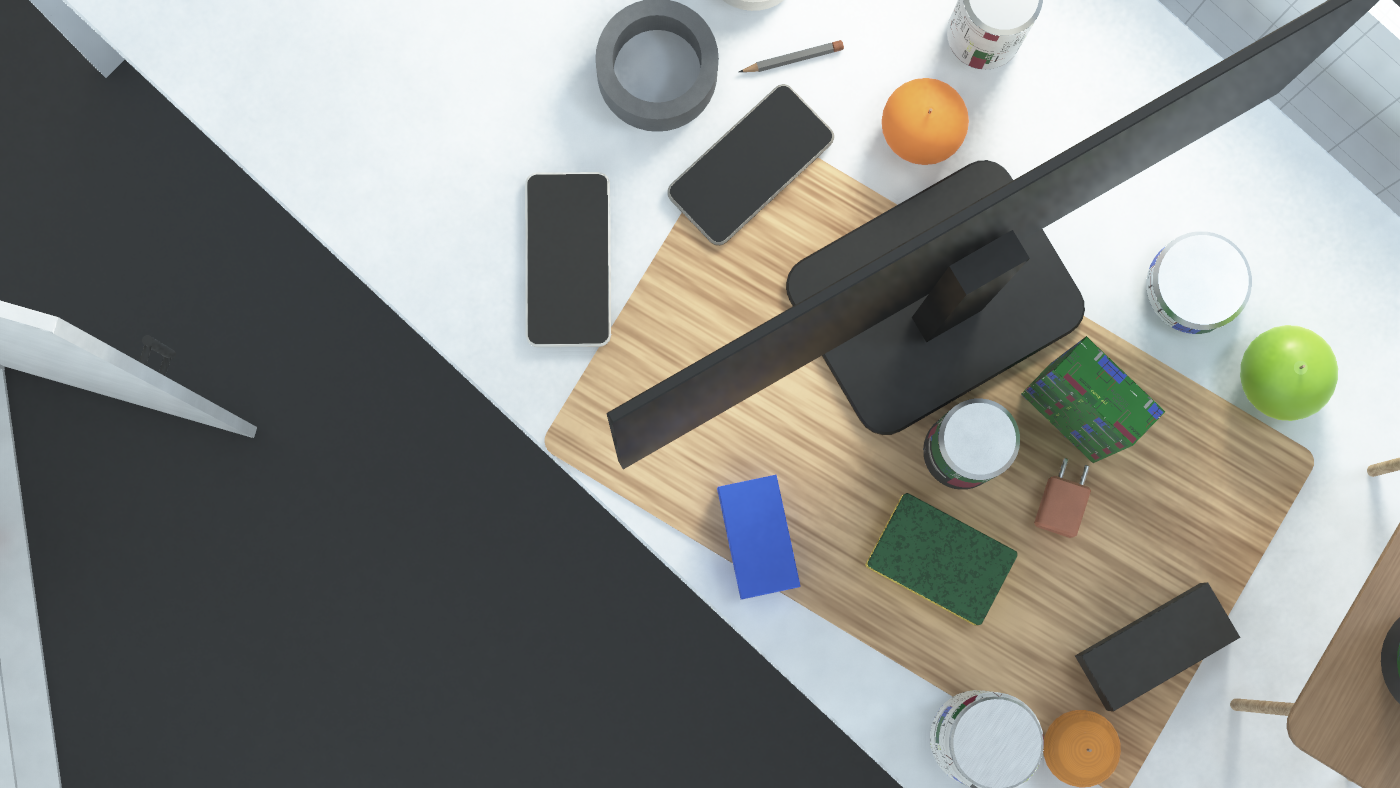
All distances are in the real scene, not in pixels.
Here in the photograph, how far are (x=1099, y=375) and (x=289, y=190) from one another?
71.2cm

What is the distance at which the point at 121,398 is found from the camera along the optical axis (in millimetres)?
2853

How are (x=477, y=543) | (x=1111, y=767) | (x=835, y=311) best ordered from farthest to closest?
(x=477, y=543), (x=1111, y=767), (x=835, y=311)

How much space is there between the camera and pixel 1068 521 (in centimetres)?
199.1

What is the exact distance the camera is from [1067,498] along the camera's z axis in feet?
6.539

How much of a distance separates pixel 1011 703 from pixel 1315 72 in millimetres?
642

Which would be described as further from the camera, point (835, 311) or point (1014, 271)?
point (1014, 271)

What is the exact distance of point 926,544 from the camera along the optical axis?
1.986m

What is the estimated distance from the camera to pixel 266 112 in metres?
2.046

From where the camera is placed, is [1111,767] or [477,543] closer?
[1111,767]

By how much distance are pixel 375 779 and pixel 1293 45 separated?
1633 mm

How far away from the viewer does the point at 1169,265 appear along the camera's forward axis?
2.008 meters

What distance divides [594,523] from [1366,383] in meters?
1.124

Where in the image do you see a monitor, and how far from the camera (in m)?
(961, 265), 1.754 m

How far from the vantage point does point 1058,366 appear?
6.080ft

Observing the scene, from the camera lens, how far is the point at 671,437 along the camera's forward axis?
185.6cm

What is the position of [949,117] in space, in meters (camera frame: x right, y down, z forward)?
(0.210, -0.233, 1.988)

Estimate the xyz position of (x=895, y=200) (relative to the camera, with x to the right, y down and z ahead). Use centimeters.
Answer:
(16.9, -16.8, 204.6)
